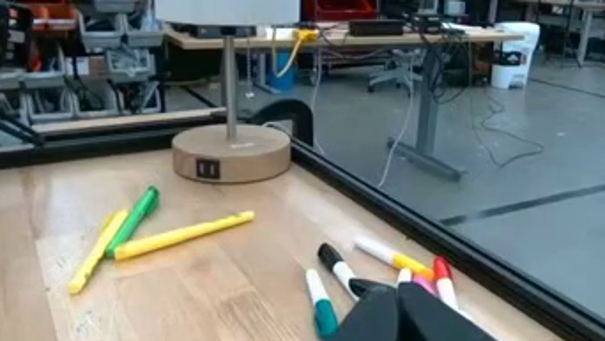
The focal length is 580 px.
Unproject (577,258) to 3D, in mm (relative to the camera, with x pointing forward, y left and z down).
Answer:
(2190, -1097, 352)

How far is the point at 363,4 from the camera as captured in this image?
403.6 cm

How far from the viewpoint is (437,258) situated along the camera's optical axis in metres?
0.45

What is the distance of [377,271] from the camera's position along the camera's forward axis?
17.72 inches

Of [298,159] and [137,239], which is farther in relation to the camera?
[298,159]

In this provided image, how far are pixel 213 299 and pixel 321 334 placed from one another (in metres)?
0.09

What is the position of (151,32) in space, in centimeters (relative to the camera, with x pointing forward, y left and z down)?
(222.2, 56.7, -51.7)

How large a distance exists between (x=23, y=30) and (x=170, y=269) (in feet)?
0.88

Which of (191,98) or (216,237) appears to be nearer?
(216,237)

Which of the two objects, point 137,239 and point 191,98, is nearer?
point 137,239

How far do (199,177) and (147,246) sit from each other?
167 millimetres

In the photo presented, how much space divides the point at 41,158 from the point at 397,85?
429.8 centimetres

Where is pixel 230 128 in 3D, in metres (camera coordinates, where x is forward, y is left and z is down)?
(0.671, 0.082, -0.048)

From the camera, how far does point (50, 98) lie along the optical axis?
226.3cm

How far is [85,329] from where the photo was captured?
378 mm

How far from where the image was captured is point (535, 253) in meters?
2.24

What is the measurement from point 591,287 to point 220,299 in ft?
6.42

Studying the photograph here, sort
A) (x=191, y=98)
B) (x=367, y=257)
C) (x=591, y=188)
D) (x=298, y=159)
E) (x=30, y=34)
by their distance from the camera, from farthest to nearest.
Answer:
(x=191, y=98), (x=591, y=188), (x=298, y=159), (x=30, y=34), (x=367, y=257)

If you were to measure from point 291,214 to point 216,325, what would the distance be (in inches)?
7.57

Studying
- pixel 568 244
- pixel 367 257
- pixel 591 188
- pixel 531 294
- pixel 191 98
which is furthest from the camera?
pixel 191 98

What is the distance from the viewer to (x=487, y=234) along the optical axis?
7.827 ft

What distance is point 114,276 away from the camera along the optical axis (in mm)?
443

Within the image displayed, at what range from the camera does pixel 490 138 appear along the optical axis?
3.68 meters
